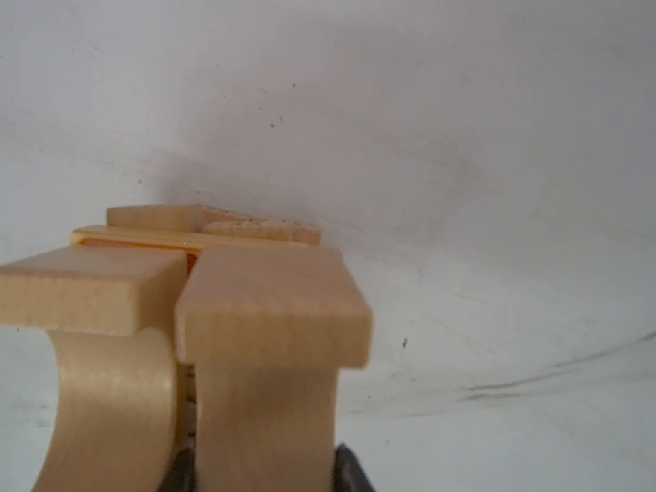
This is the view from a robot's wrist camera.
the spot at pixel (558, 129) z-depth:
15.5cm.
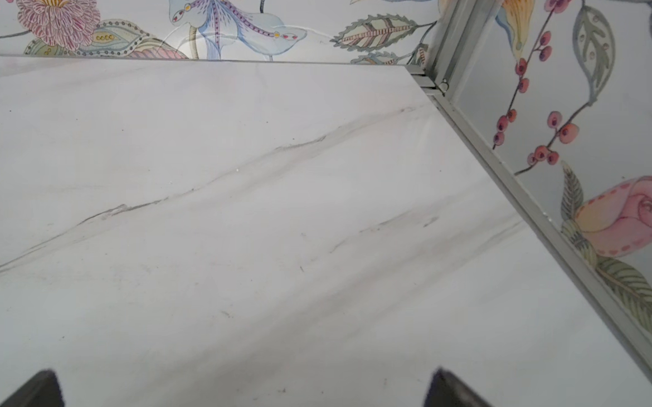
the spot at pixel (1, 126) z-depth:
25.9cm.
